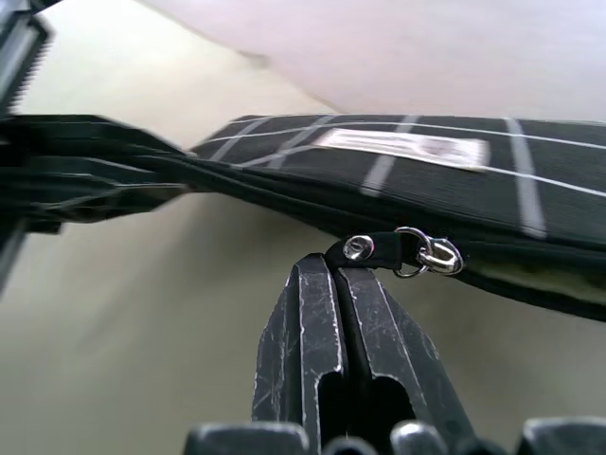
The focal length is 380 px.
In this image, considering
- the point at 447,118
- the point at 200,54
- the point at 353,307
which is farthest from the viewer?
the point at 200,54

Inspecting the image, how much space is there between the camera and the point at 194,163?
4.57 inches

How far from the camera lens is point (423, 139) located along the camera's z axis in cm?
12.3

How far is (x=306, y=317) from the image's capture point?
68 millimetres

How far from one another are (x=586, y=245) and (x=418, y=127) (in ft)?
0.223

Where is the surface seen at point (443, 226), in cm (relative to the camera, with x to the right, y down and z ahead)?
(3.5, 0.0, 9.1)

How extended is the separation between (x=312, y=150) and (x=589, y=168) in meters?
0.080

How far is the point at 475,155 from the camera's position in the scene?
0.112 meters

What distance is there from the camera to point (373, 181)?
0.103 metres

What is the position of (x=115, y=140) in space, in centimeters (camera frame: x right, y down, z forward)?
(-5.8, -2.8, 11.9)

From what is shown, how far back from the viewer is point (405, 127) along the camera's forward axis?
0.133 meters

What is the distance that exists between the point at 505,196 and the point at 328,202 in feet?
0.148

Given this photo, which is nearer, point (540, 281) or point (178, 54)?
point (540, 281)

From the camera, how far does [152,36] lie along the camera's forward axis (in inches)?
13.91

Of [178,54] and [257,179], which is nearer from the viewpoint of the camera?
[257,179]

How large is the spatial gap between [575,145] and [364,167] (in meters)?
0.063

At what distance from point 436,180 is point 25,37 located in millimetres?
149

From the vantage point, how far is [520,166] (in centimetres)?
10.5

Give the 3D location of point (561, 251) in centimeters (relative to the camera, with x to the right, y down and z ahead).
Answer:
(5.7, 0.5, 8.1)

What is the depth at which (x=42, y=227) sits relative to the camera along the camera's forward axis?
0.142 m

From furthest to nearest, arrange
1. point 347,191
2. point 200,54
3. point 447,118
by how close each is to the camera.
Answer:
point 200,54
point 447,118
point 347,191

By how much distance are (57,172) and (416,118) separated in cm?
12.8

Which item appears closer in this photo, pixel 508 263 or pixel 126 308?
pixel 508 263
